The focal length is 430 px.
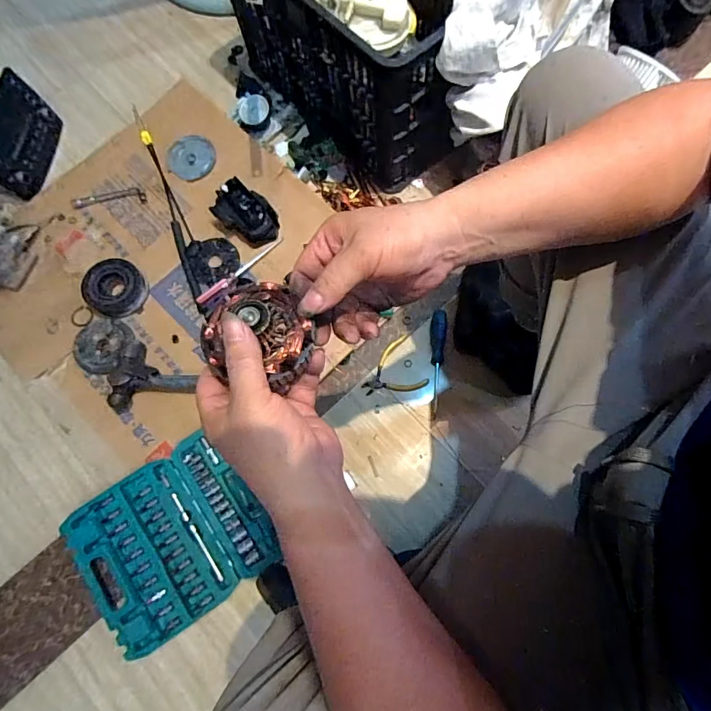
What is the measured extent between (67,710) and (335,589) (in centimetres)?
78.6

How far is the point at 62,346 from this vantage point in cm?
86.5

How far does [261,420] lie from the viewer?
254 millimetres

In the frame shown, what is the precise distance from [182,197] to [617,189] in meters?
0.855

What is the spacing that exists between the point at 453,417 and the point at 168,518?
1.669ft

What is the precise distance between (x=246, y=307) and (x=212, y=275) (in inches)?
23.92

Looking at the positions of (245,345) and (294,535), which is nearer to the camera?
(294,535)

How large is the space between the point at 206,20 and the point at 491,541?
1.295 meters

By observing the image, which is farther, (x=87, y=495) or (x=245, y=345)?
(x=87, y=495)

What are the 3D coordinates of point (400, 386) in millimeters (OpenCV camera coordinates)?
(84, 59, 778)

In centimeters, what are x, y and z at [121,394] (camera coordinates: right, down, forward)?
(-39.7, 6.9, 77.0)

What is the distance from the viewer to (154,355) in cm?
83.0

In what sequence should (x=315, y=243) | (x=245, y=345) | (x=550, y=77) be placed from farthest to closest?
(x=550, y=77), (x=315, y=243), (x=245, y=345)

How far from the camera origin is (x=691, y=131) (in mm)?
287

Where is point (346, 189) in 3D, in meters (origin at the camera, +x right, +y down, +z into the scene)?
(-0.014, -0.338, 0.902)

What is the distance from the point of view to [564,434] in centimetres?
38.0

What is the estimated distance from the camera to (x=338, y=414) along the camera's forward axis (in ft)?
2.515

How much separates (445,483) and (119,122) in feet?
3.462

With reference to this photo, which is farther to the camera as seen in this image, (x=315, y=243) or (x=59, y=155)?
(x=59, y=155)

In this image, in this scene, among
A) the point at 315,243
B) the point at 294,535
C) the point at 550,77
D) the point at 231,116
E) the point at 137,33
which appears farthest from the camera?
the point at 137,33

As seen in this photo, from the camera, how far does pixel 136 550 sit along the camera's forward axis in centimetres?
72.3

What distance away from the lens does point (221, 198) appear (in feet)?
2.793

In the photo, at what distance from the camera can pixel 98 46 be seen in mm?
1097
